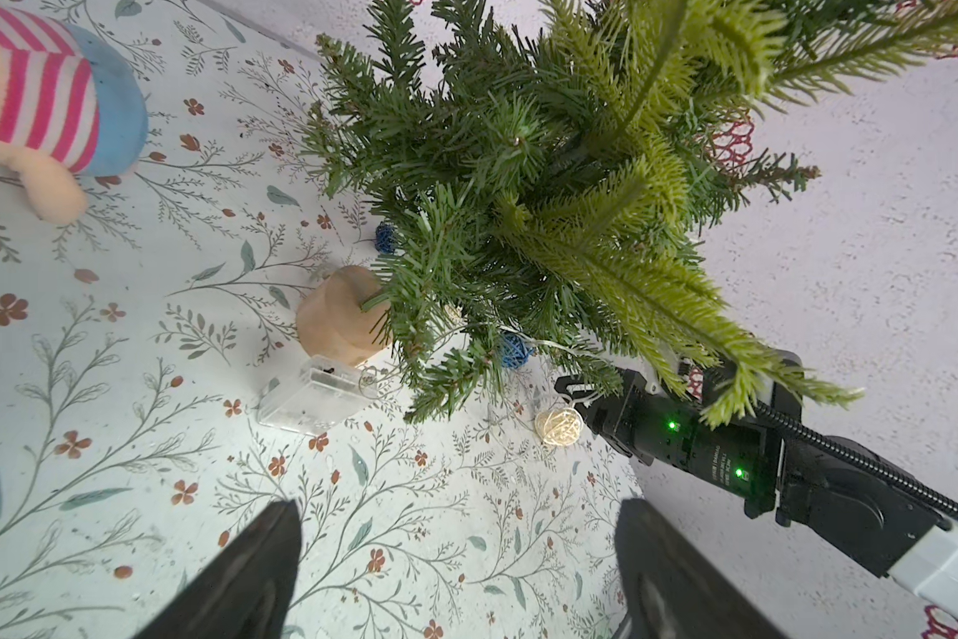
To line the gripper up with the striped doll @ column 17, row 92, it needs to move 238 millimeters left.
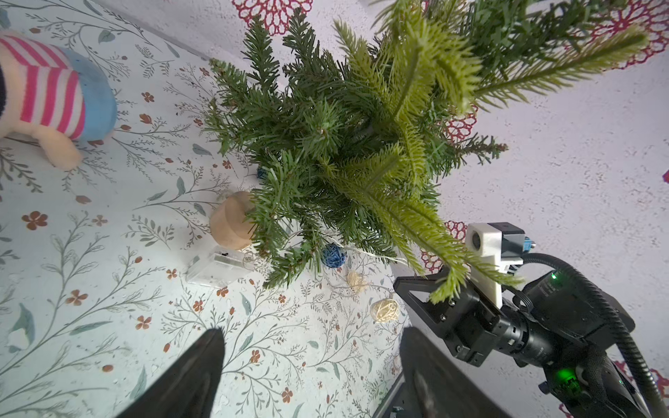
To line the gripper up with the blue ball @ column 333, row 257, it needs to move 32 millimeters right.
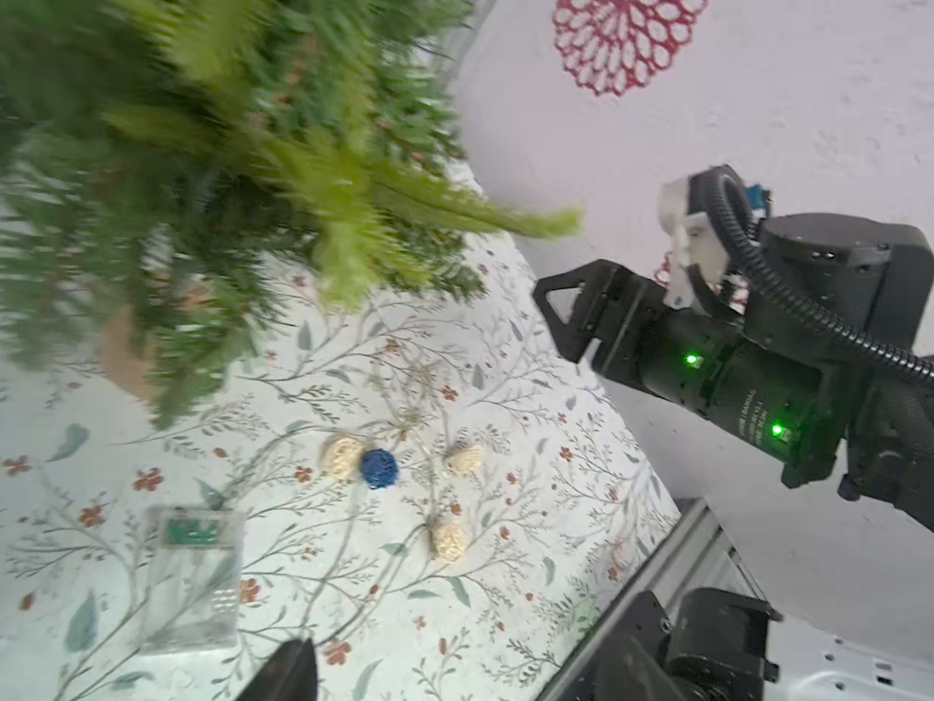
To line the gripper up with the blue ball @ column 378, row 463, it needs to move 74 millimeters left.
